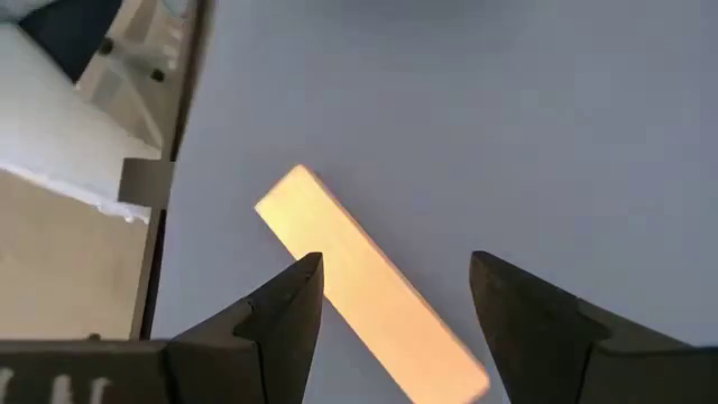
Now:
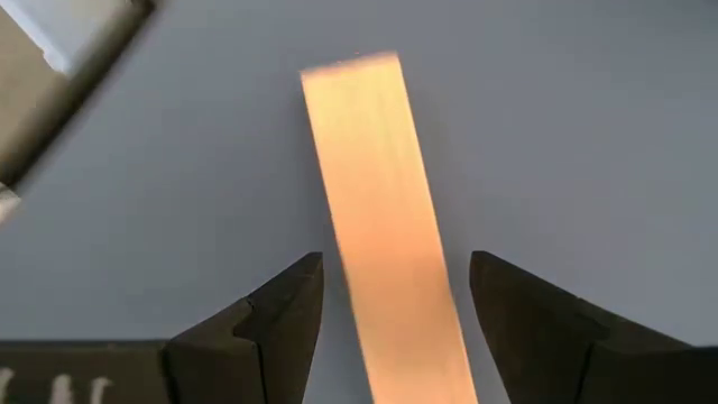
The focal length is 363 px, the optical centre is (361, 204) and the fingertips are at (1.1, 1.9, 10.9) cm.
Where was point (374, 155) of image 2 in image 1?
[326, 239]
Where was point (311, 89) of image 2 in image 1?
[263, 212]
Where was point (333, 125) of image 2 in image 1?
[289, 228]
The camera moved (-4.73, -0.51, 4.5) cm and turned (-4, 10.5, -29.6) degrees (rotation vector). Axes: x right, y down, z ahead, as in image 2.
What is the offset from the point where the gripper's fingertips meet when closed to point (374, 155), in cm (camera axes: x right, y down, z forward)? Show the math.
Same point in image 1: (326, 239)
Lens distortion: small
Corrected for the turn = (326, 239) rotated by (4, -10.5, 29.6) degrees = (253, 176)
Parallax in x = 253 - 374 = -121 px
Pixels from centre = 253 - 361 = -108 px
Depth = (focal length * move right - pixels from centre * move ahead) / parallax = (363 * (-4.73) - (-108) * 4.5) / (-121) = (-1716.99 - (-486)) / (-121) = -1230.99 / (-121) = 10.2 cm
Right of the camera = (x - centre x) * depth / focal length = (374 - 361) * 10.2 / 363 = 0.4 cm
Down from the camera = (y - centre y) * depth / focal length = (155 - 204) * 10.2 / 363 = -1.4 cm
Offset = (right, down, depth) - fingertips = (0.4, -1.4, 10.2) - (1.1, 1.9, 10.9) = (-0.7, -3.3, -0.7) cm
Between the fingers? no
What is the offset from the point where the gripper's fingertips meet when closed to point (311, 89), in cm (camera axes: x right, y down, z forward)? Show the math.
Same point in image 1: (263, 212)
Lens distortion: small
Corrected for the turn = (263, 212) rotated by (4, -10.5, 29.6) degrees = (206, 117)
Parallax in x = 206 - 311 = -105 px
Pixels from centre = 206 - 361 = -155 px
Depth = (focal length * move right - pixels from centre * move ahead) / parallax = (363 * (-4.73) - (-155) * 4.5) / (-105) = (-1716.99 - (-697.5)) / (-105) = -1019.49 / (-105) = 9.7 cm
Right of the camera = (x - centre x) * depth / focal length = (311 - 361) * 9.7 / 363 = -1.3 cm
Down from the camera = (y - centre y) * depth / focal length = (89 - 204) * 9.7 / 363 = -3.1 cm
Offset = (right, down, depth) - fingertips = (-1.3, -3.1, 9.7) - (1.1, 1.9, 10.9) = (-2.4, -5.0, -1.2) cm
Between the fingers? no
